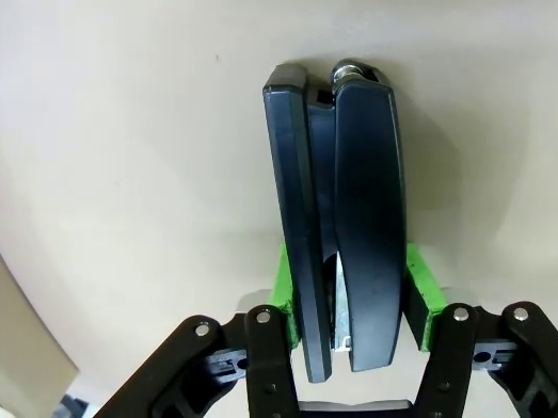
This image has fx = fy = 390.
The distance from the camera to the smooth black stapler is 10 centimeters.
The estimated width of the smooth black stapler is 3 centimeters.
